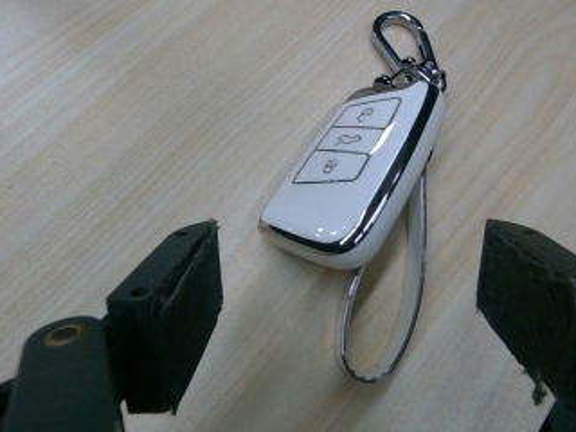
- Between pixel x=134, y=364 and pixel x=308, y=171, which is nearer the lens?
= pixel x=134, y=364
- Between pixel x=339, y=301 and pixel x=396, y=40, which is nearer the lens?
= pixel x=339, y=301
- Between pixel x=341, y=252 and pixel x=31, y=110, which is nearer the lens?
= pixel x=341, y=252
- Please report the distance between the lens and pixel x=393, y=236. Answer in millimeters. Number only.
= 133
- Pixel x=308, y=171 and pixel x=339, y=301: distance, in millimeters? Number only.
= 43
